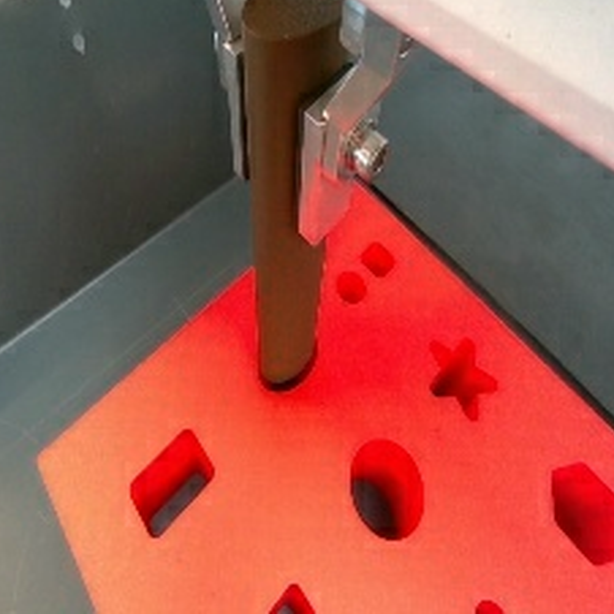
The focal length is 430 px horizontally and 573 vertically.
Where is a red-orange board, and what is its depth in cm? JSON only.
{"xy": [501, 490], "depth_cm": 20.1}
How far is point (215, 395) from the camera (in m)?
0.219
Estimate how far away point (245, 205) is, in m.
0.350
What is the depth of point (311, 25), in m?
0.108
